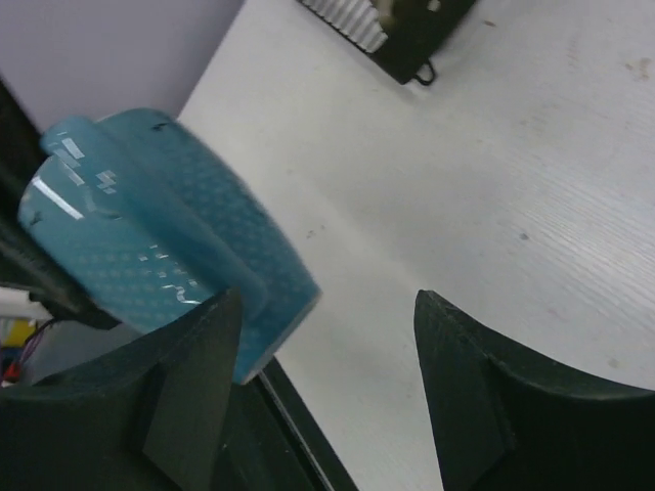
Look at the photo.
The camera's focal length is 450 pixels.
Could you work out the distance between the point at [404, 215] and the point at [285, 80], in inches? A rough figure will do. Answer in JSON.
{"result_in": 10}

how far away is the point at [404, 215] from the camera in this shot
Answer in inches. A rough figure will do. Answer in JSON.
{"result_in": 15}

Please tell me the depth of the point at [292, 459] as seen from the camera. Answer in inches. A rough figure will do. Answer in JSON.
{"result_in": 15}

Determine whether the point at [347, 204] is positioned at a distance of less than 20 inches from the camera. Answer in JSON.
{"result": true}

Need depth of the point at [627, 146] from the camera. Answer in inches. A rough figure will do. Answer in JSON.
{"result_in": 11}

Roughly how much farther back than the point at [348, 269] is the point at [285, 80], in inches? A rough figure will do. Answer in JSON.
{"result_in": 5}

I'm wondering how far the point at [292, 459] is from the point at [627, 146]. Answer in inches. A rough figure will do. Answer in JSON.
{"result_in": 14}

